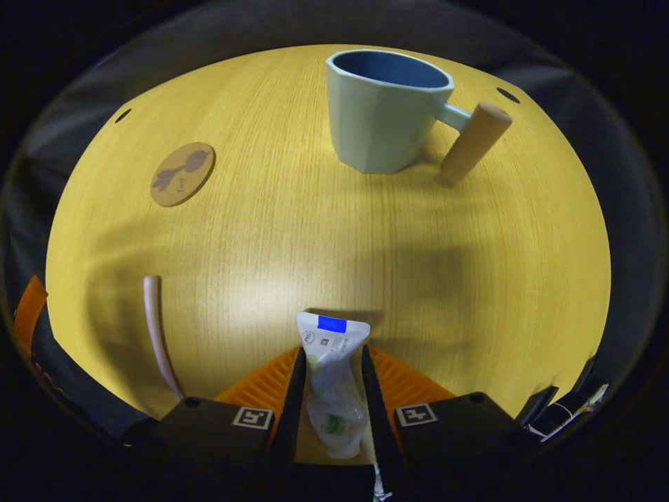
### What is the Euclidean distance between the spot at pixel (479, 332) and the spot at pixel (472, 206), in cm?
12.7 centimeters

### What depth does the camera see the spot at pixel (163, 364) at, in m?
0.141 meters

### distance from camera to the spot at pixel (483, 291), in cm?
15.7 centimeters

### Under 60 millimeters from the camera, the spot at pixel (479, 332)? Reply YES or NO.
NO

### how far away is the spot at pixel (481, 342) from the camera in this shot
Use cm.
14.8 centimeters

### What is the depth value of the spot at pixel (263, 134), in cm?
19.2 centimeters

